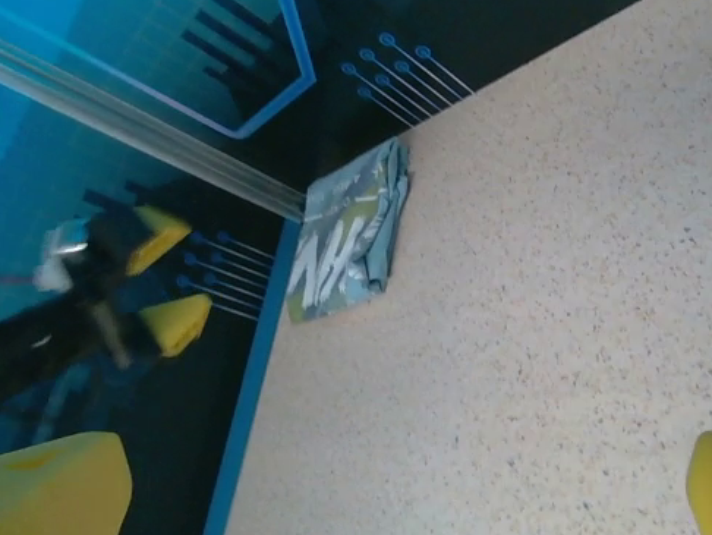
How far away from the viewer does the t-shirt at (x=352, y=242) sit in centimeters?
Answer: Somewhere near 72.0 cm.
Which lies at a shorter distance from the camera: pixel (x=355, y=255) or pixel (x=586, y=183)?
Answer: Pixel (x=586, y=183) is closest.
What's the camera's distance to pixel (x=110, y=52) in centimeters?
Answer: The camera is 75.5 cm from pixel (x=110, y=52).
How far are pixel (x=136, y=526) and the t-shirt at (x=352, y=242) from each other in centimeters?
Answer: Estimated: 47.8 cm.
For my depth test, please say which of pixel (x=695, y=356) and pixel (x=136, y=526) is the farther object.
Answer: Pixel (x=136, y=526).
